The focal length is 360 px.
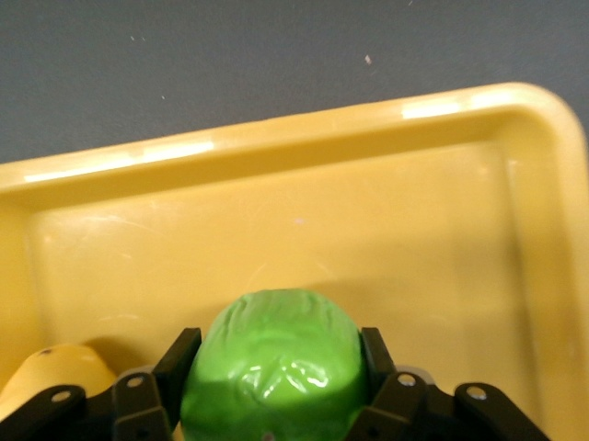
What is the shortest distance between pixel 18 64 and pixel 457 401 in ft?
0.918

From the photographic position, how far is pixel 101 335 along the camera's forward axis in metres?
0.212

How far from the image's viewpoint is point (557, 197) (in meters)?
0.186

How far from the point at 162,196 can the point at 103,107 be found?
65 millimetres

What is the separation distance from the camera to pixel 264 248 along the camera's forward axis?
0.211 meters

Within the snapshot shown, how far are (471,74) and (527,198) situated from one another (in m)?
0.080

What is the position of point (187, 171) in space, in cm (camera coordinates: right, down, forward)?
(-6.1, -2.8, 19.7)

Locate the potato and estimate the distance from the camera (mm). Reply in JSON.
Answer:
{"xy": [51, 367], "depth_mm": 175}

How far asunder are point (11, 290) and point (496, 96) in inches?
11.35

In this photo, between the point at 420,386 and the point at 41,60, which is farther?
the point at 41,60

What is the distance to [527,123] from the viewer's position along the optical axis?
18.8cm

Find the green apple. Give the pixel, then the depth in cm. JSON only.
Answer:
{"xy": [272, 364], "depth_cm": 11.7}

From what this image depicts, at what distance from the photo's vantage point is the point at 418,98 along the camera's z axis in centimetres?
18.6

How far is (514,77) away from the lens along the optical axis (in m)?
0.210

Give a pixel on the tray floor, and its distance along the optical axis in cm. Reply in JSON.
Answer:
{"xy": [276, 230], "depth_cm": 21.1}

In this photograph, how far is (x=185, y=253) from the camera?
0.693ft

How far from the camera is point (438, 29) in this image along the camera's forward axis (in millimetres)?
210

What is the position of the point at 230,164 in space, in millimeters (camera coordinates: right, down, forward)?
(-37, -32, 198)

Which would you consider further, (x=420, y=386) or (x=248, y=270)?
(x=248, y=270)

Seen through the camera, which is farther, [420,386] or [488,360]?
[488,360]
